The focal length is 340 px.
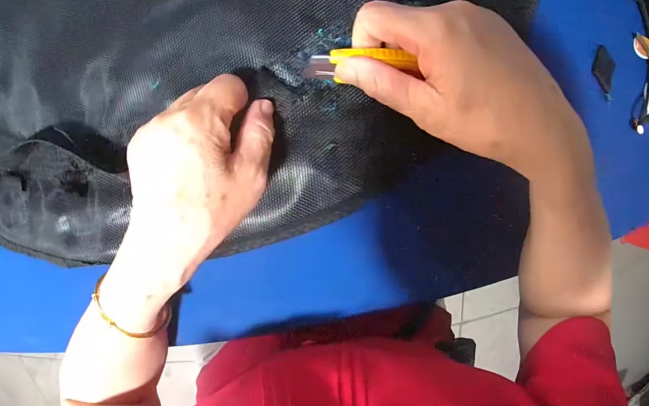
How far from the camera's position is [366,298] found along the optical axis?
0.931 feet

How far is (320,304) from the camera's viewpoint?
11.04 inches

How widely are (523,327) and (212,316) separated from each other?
1.011 feet

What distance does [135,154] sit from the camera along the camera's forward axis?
190mm

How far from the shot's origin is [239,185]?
0.187 m

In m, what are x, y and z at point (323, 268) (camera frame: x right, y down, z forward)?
(0.000, 0.052, 0.270)

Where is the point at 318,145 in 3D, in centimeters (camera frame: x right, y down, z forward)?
(-0.4, -4.2, 24.5)

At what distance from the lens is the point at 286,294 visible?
0.274m

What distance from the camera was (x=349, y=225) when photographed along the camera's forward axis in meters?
0.264

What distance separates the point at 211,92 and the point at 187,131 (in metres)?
0.032

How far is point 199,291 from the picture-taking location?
26.7 centimetres

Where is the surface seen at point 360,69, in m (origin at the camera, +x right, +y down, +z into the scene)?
(0.024, -0.079, 0.189)

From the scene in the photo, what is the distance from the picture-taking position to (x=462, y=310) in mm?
1083

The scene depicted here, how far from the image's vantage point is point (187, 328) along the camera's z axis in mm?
274
